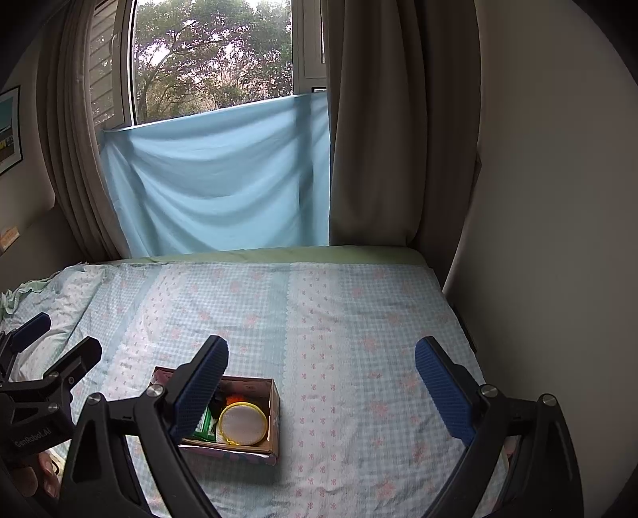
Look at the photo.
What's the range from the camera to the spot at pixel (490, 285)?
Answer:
0.723 m
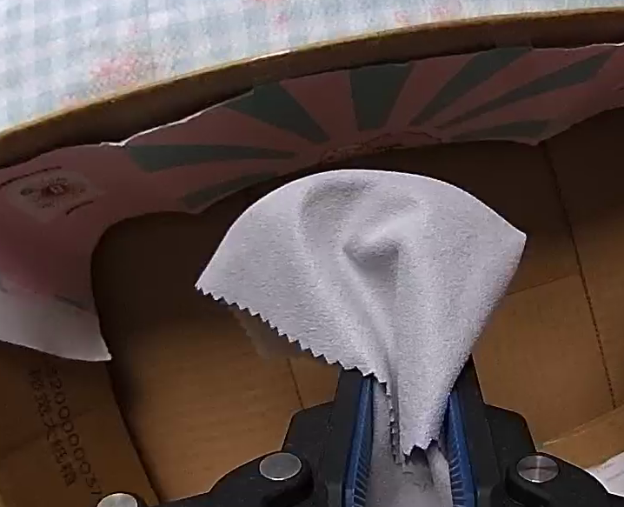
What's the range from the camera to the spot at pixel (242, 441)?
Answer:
0.217 m
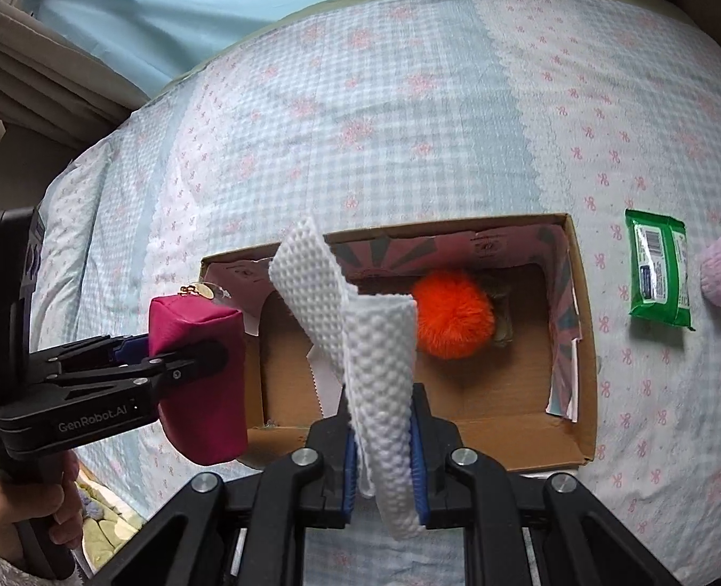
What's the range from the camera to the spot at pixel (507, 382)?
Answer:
0.263 m
